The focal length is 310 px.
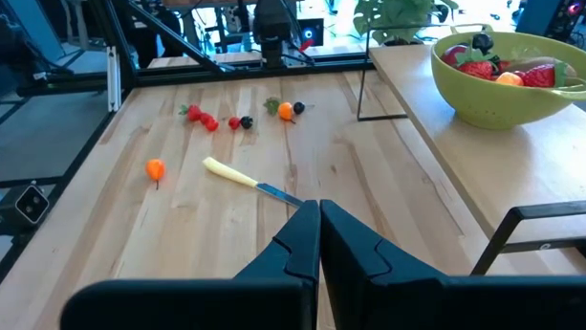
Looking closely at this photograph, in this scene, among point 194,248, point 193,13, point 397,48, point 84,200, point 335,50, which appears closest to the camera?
point 194,248

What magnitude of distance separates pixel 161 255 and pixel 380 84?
59.1 cm

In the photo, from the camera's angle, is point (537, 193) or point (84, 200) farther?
point (84, 200)

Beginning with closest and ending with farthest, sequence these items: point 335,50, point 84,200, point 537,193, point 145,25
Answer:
1. point 537,193
2. point 84,200
3. point 145,25
4. point 335,50

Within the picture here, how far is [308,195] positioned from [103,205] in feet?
1.03

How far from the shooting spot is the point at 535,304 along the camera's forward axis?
35 mm

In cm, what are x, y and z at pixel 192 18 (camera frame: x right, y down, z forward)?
(-51.4, -75.0, 158.5)

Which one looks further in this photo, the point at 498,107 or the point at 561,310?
the point at 498,107

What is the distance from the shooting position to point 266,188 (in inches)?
18.93

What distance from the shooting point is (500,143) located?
0.32m

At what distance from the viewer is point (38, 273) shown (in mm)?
389

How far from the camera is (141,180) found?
1.684 feet

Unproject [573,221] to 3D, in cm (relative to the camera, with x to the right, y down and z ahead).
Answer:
(21.2, 4.3, 23.1)

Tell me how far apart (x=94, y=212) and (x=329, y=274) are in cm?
48.4

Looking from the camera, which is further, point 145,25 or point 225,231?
point 145,25

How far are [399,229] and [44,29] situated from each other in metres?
3.26

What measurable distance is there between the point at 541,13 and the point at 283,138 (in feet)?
7.80

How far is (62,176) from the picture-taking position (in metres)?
0.53

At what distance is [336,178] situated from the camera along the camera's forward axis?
1.638ft

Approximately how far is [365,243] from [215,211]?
16.06 inches

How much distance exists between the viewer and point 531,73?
0.922 feet

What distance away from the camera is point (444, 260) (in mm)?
380

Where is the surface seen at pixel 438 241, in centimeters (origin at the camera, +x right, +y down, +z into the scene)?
(18.9, 9.9, 40.1)
